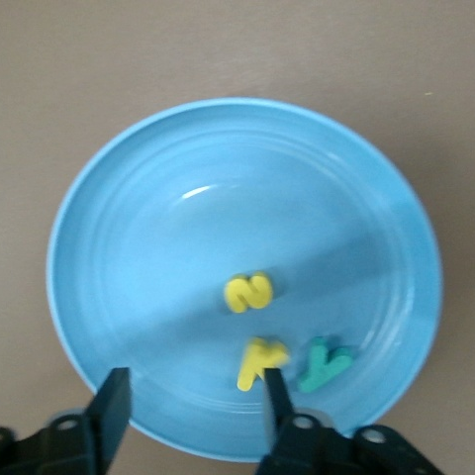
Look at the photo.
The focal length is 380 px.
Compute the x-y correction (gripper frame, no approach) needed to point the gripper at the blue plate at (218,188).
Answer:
Right by 0.4 in, up by 3.4 in.
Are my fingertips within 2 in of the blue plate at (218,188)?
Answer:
No.
